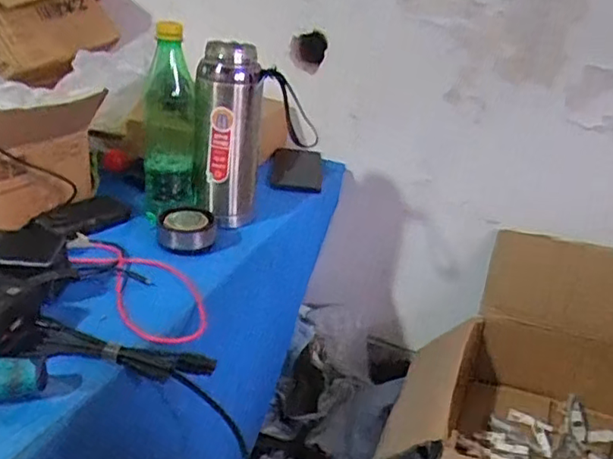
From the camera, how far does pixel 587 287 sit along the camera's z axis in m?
0.92

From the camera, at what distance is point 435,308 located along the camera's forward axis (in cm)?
110.0

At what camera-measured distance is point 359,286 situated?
1107mm

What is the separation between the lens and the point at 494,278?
3.152ft

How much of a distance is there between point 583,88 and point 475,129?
0.21 metres

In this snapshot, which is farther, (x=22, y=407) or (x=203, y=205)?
(x=203, y=205)

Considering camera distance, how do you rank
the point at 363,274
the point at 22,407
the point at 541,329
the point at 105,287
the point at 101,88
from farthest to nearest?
the point at 363,274 > the point at 541,329 > the point at 101,88 > the point at 105,287 > the point at 22,407

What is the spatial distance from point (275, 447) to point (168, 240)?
0.53 metres

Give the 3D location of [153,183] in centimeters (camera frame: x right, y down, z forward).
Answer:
(-18.8, -5.6, 75.3)

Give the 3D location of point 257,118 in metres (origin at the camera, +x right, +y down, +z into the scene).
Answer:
(-0.058, -0.132, 0.723)

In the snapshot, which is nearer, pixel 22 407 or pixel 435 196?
pixel 22 407

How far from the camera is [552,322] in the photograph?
94.4 cm

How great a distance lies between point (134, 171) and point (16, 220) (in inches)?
8.07

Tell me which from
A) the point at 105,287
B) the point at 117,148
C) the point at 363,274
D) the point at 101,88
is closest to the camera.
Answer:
the point at 105,287

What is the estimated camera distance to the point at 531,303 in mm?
950

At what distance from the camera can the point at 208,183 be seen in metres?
0.74

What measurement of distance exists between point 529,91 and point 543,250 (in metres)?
0.24

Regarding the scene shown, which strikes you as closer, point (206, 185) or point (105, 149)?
point (206, 185)

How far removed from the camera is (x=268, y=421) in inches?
40.80

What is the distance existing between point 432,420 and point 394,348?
31.1cm

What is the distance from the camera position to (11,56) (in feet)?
3.17

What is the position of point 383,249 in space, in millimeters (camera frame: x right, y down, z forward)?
(137, 36, 1069)

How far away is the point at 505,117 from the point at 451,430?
499 mm
